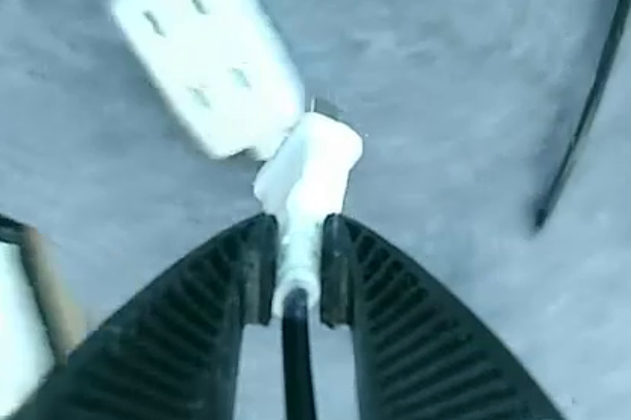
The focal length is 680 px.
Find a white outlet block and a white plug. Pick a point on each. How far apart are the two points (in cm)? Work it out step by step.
White outlet block: pixel (193, 20), depth ≈ 16.4 cm
White plug: pixel (301, 187), depth ≈ 13.8 cm
Offset across the image ≈ 4.6 cm
Depth offset = 16.4 - 13.8 = 2.6 cm
Straight-line distance = √(offset across the image² + depth offset²) = √(4.6² + 2.6²) = 5.3 cm
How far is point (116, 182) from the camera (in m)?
0.20
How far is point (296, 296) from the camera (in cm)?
12.0
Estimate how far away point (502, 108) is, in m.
0.19
